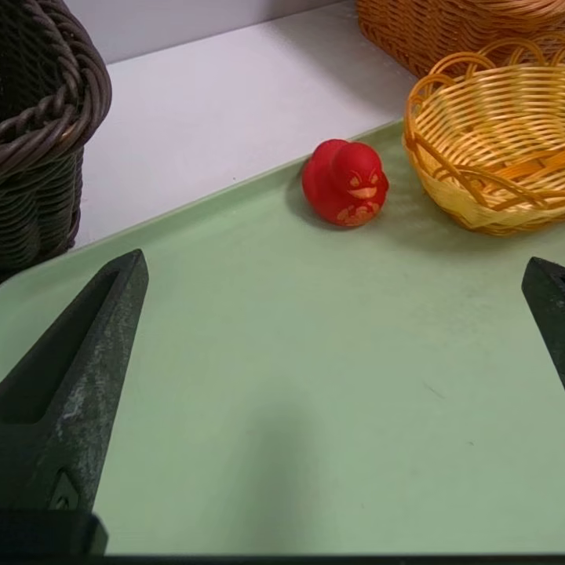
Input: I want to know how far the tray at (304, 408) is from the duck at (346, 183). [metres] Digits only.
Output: 0.113
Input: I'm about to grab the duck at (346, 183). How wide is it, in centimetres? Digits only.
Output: 4.7
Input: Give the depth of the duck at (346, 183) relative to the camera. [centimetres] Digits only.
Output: 25.5
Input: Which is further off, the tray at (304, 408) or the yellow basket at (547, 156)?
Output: yellow basket
